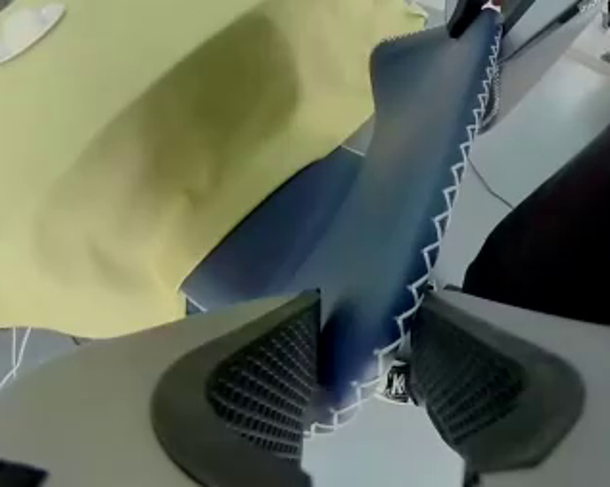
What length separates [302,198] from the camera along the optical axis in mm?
500

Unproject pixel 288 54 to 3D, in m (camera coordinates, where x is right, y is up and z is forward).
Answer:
(-0.035, 0.285, 0.383)

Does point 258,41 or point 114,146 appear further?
point 258,41

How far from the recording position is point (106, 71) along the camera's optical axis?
254mm

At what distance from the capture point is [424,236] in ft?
0.38

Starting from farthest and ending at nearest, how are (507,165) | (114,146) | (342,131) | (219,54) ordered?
1. (507,165)
2. (342,131)
3. (219,54)
4. (114,146)

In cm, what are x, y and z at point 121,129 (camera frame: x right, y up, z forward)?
(-17.7, 9.5, 24.4)

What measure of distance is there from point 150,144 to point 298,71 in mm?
276

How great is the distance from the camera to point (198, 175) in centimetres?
36.6

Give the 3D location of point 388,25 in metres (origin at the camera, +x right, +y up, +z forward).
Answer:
(0.216, 0.589, 0.616)

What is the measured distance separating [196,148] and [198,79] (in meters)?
0.09

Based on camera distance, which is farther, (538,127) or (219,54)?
(538,127)

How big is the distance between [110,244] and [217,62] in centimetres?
23.5

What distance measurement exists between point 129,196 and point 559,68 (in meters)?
2.14

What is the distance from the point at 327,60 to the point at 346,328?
1.715 ft

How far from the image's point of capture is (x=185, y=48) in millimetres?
254

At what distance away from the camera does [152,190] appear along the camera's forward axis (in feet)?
1.04

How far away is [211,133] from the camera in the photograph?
1.145 ft

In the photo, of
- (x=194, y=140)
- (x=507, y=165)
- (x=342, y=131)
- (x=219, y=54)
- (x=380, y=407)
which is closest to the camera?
(x=219, y=54)

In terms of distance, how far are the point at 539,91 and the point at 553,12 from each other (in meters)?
1.63

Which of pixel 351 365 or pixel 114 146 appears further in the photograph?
pixel 114 146

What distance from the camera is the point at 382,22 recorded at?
0.60 metres

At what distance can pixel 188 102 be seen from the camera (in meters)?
0.29
